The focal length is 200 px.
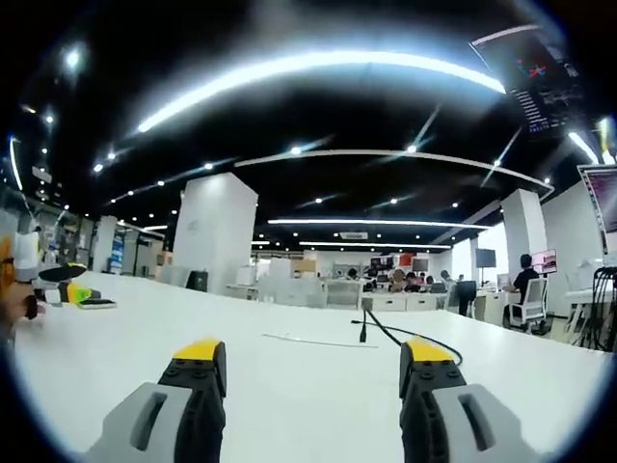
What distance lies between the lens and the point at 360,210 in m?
5.21

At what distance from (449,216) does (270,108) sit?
525.7 cm

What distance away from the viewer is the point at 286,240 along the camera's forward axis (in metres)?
5.59

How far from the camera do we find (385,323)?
0.69m

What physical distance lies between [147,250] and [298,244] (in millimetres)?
6073

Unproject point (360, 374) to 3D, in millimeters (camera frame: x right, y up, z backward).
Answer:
(82, -216, -284)

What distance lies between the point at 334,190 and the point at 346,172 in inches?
29.57

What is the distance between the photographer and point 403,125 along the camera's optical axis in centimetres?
225.7

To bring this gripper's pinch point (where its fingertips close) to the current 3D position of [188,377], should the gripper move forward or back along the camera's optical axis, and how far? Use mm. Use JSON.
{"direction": "back", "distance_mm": 62}

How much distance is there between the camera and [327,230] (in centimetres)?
559.6

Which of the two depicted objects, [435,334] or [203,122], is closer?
[435,334]

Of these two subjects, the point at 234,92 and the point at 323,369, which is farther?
the point at 234,92

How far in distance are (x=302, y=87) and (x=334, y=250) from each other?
455.7 centimetres

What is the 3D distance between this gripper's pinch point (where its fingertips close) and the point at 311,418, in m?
0.14

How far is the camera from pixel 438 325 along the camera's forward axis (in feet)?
1.94

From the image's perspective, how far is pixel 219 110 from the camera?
7.047 feet

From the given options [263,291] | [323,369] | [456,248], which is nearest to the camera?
[323,369]

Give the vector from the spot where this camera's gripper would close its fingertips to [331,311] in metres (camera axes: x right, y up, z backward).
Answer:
(0.092, -0.284, -0.882)

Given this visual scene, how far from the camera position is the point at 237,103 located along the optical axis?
2078 mm

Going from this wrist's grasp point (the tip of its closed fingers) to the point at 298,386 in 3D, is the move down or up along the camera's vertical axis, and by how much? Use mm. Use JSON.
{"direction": "down", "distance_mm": 148}

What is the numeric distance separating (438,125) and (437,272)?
15.623 feet

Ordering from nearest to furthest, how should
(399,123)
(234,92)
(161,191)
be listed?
1. (234,92)
2. (399,123)
3. (161,191)

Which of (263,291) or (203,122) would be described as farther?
(203,122)

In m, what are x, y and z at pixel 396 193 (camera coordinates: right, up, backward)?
(1.912, 1.154, -4.181)

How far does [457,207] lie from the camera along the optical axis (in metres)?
4.26

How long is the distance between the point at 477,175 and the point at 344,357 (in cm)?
433.1

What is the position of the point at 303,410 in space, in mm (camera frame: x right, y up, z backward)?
(-9, -193, -181)
